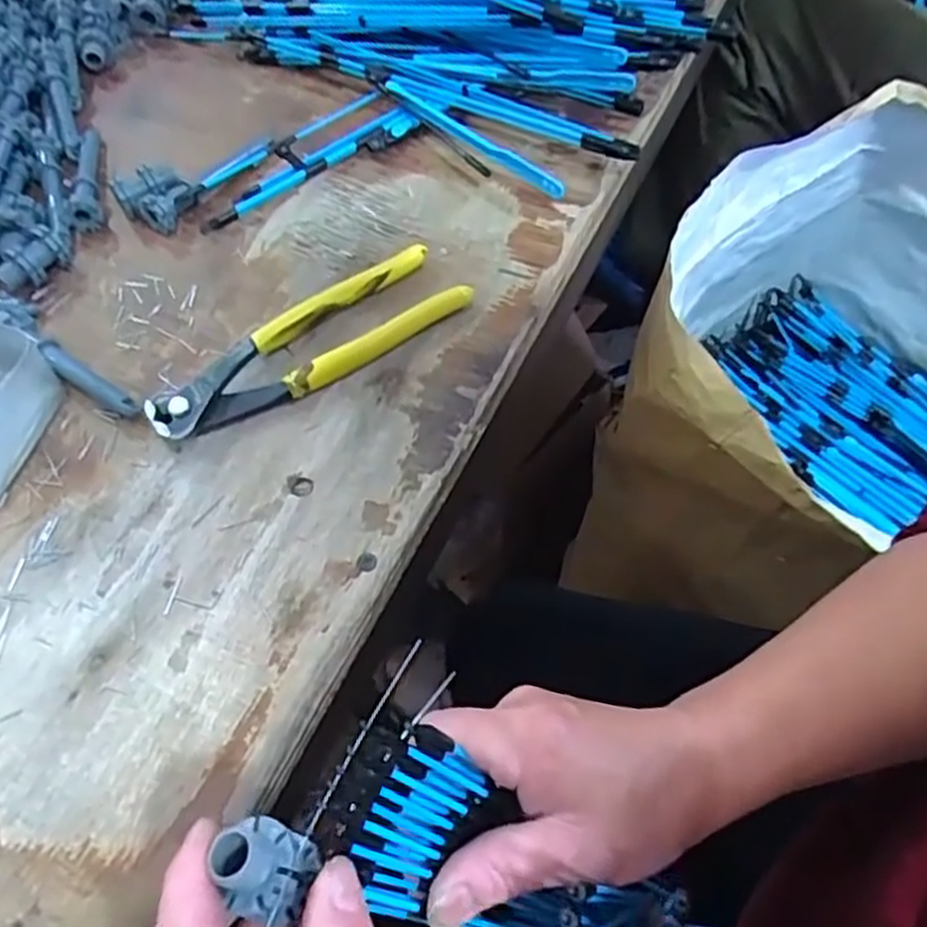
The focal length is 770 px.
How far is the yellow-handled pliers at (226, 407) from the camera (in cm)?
38.6
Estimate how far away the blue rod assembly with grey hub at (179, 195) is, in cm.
45.7
